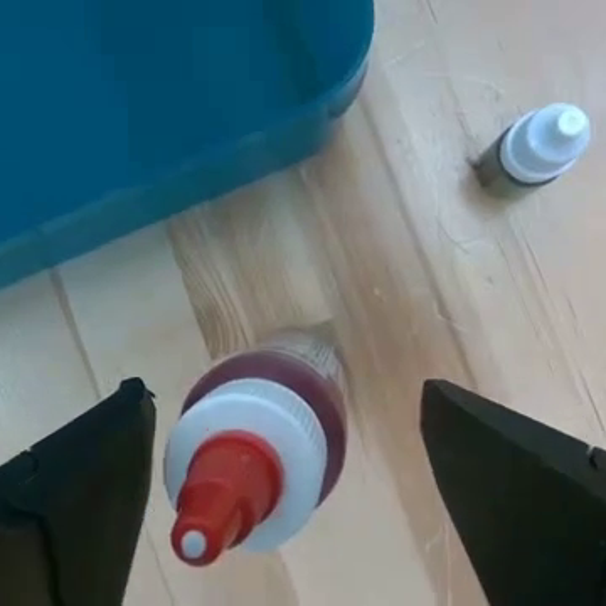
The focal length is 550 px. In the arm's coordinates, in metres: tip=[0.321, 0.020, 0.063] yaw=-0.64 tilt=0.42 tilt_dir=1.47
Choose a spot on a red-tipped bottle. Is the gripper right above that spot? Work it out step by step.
Red-tipped bottle: pixel (253, 446)
Where the gripper would land: (291, 399)
Offset right in the image ≈ -0.003 m
Offset up in the image ≈ -0.003 m
Image right, in the arm's axes = (cos(yaw), sin(yaw)) = (cos(-0.64), sin(-0.64)) = (0.802, -0.597)
Image up, in the arm's axes = (-sin(yaw), cos(yaw)) = (0.597, 0.802)
Move = offset right × image right + offset up × image up = -0.003 × (0.802, -0.597) + (-0.003) × (0.597, 0.802) = (-0.004, -0.001) m
Goal = tip + move = (0.321, 0.020) + (-0.004, -0.001) = (0.317, 0.019) m
Length of the move = √((-0.004)² + (-0.001)²) = 0.004 m
Lined up (within 0.02 m)? 0.004 < 0.02, so yes
